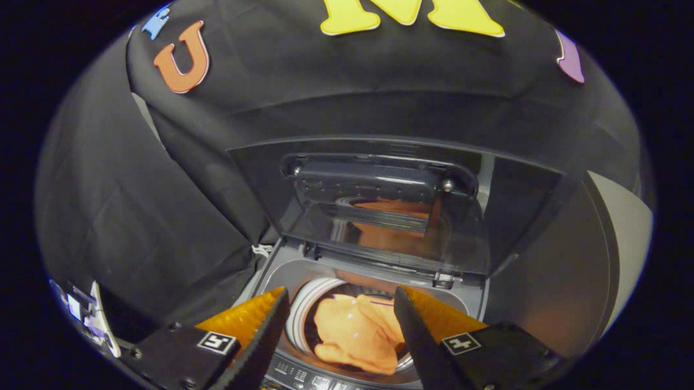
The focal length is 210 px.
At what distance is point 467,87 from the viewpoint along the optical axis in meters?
0.33

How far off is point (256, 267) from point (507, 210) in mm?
1348

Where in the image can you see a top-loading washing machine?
[373, 388]

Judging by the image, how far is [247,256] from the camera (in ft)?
3.71

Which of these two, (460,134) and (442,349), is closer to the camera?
(442,349)

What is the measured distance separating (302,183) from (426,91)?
361mm

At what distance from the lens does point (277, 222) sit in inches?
12.57

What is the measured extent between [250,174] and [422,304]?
24.7 cm

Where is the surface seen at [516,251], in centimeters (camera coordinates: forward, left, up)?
(17.1, -19.5, -6.9)

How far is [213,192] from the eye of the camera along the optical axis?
0.82 metres

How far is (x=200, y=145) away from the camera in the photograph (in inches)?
26.26

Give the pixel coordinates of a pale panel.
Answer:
[630,239]

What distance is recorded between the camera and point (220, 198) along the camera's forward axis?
2.825ft

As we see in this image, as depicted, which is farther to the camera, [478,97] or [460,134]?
[460,134]

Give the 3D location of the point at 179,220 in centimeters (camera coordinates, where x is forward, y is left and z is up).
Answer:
(70.2, 74.8, -11.5)

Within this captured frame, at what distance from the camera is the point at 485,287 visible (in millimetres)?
217

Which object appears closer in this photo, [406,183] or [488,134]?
[406,183]

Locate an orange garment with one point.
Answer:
[357, 333]

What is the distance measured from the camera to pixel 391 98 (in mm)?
411

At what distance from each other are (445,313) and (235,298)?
54.07 inches
